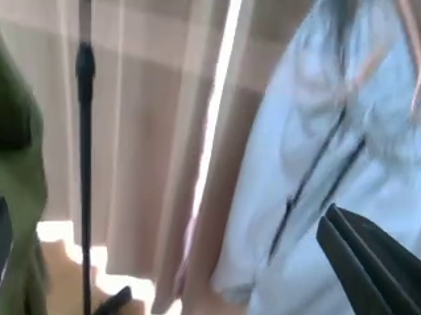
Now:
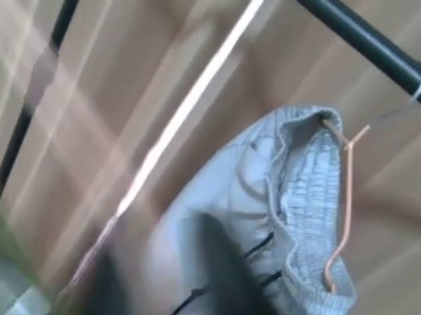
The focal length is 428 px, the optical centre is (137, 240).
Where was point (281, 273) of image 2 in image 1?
[364, 139]
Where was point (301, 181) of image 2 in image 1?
[360, 47]
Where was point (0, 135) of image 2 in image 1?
[75, 148]
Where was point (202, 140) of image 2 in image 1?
[255, 67]
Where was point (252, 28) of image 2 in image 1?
out of view
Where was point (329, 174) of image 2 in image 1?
[388, 27]
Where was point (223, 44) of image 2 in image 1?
out of view
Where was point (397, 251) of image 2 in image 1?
out of view
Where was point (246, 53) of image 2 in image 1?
out of view
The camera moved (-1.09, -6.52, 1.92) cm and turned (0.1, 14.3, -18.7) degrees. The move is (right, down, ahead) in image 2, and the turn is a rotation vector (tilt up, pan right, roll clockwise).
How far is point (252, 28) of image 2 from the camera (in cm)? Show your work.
In image 1: out of view, so can't triangulate
Estimated depth: about 56.0 cm
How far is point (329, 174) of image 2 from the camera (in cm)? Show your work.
In image 1: (388, 27)
Lens distortion: too large to triangulate
Estimated depth: about 43.8 cm
